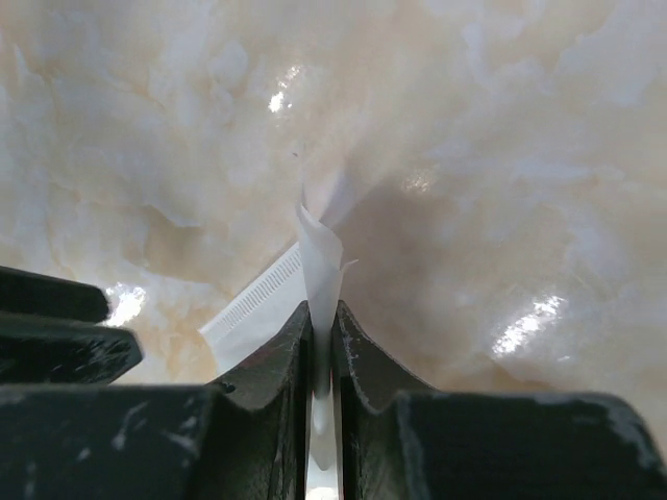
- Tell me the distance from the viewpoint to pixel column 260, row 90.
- Roughly 152 millimeters
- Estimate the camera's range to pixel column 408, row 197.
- Roughly 146 millimeters
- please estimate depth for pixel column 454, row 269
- Roughly 147 millimeters
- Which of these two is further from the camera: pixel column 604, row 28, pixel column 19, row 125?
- Pixel column 19, row 125
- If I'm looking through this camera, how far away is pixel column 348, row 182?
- Roughly 150 millimeters
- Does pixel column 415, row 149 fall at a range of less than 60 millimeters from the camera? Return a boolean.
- False
